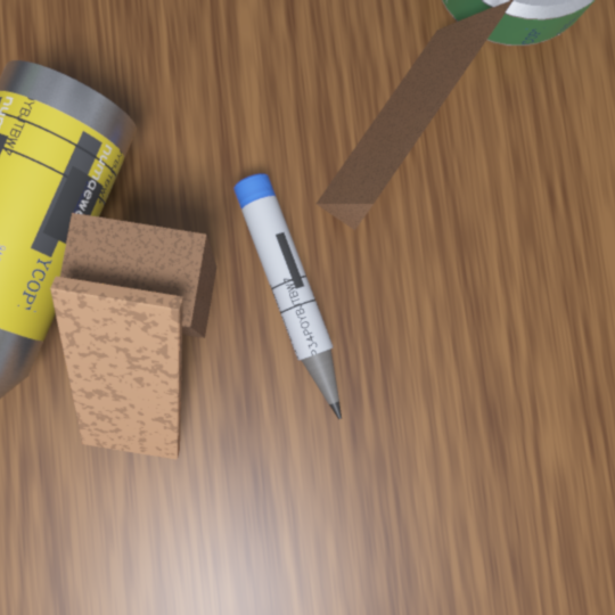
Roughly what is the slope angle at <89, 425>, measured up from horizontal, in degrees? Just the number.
55
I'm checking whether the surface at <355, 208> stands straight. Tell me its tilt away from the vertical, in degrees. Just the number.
1
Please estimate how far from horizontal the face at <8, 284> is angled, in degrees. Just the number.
34
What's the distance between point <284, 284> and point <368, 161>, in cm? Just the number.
7.1
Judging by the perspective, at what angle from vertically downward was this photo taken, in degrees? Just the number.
7
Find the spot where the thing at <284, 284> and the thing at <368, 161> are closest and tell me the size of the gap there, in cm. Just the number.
2.0
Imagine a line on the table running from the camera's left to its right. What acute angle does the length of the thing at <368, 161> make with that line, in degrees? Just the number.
56
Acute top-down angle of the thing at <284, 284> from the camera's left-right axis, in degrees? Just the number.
69
